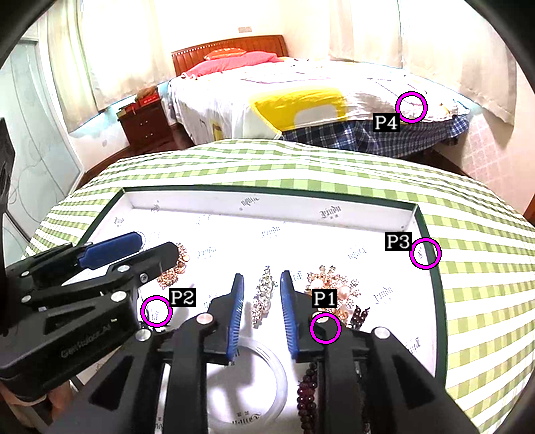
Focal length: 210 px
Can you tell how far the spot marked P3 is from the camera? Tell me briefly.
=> The camera is 11.5cm from the spot marked P3.
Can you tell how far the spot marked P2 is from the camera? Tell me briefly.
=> Its depth is about 14.3cm.
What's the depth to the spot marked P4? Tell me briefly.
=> I'd estimate 46.3cm.
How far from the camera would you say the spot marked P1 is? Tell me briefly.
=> The spot marked P1 sits about 7.0cm away.
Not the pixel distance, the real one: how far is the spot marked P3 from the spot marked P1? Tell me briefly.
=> Roughly 10.9cm in a straight line.
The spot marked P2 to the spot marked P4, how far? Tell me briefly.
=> roughly 83.9cm
